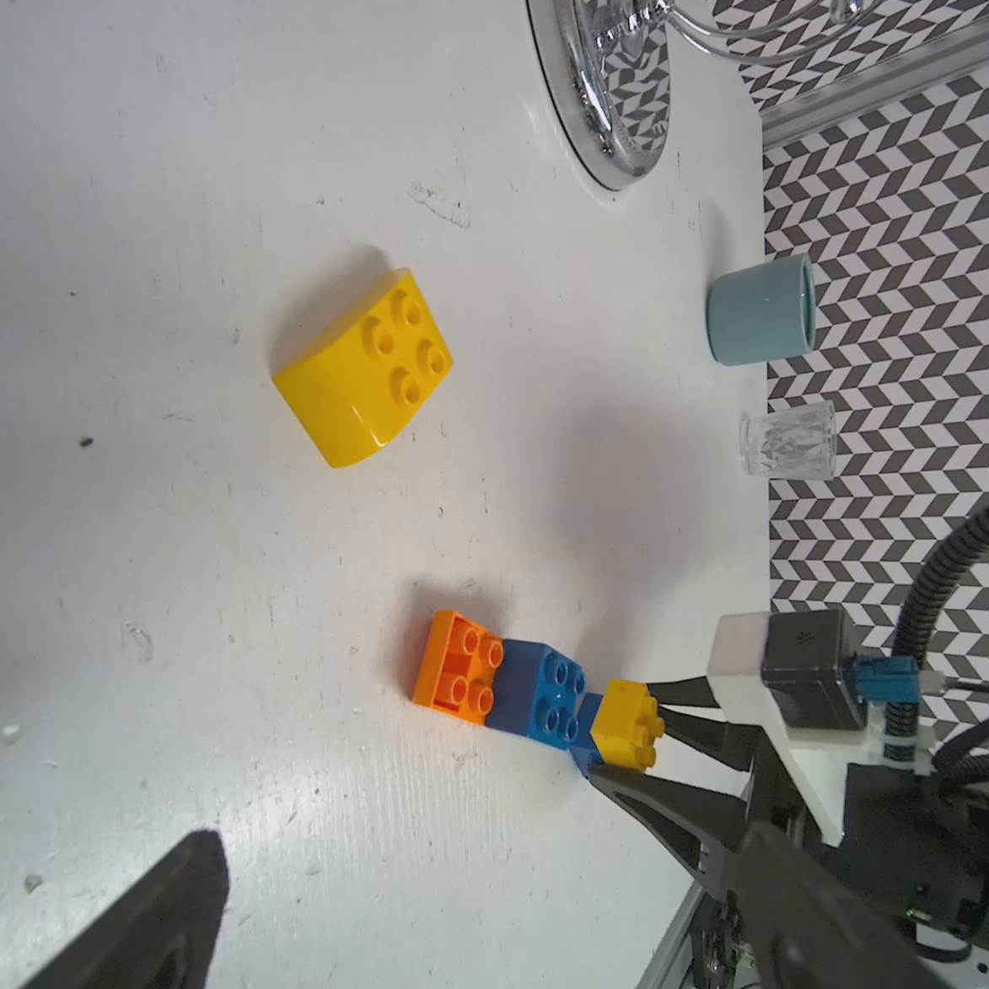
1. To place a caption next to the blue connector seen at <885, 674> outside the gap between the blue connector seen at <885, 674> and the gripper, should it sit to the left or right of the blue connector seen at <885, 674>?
right
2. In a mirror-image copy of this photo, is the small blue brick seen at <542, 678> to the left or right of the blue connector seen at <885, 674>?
right
